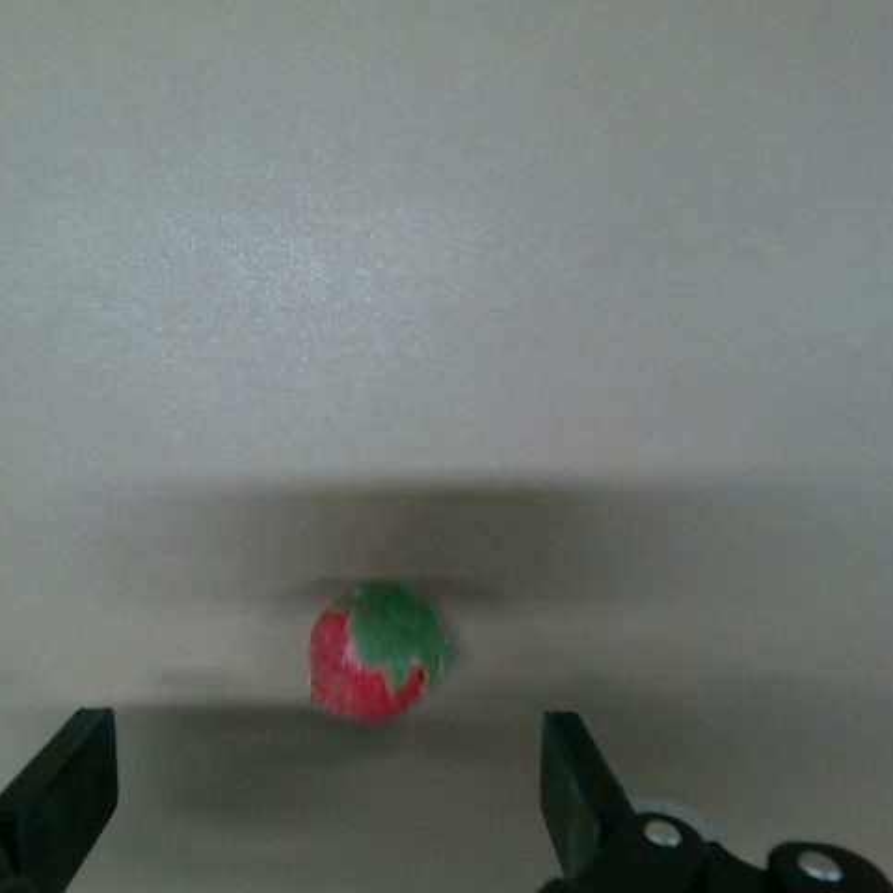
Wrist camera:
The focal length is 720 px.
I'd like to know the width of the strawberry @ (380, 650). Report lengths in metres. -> 0.034 m
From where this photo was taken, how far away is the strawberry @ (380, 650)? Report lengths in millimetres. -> 159 mm
